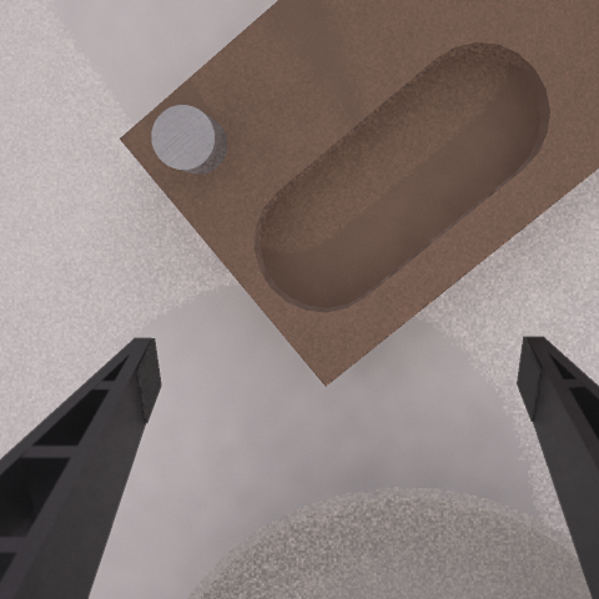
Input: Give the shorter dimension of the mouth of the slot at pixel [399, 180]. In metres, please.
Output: 0.040
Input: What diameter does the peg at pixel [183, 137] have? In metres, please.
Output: 0.017
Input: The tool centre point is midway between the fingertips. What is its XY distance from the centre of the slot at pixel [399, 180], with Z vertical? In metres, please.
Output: 0.047
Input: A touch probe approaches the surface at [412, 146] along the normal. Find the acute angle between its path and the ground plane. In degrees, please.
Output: 90
